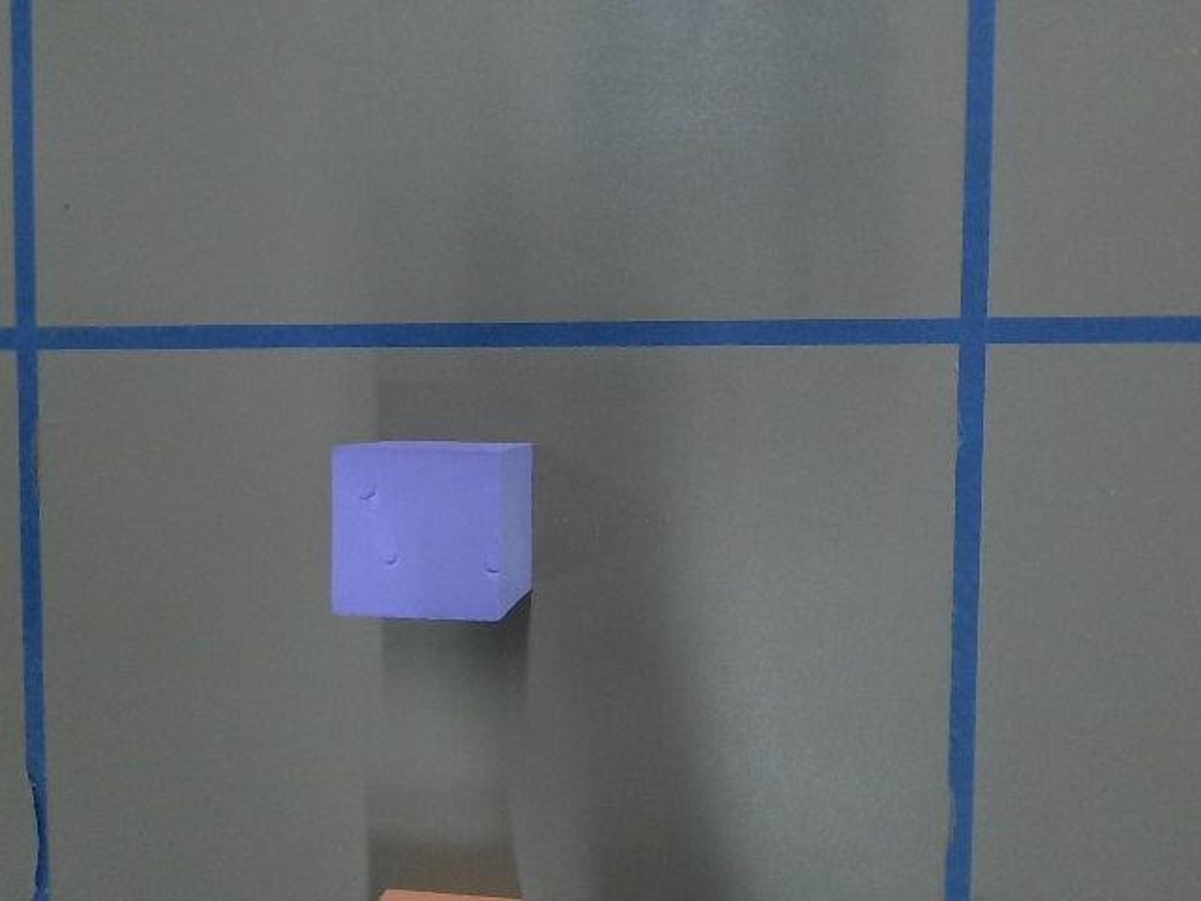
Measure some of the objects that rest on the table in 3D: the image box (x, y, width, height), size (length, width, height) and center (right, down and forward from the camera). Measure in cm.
- purple cube: [332, 441, 201, 180], [6.4, 6.1, 6.0], [-5.8, 2.7, 33.2] cm

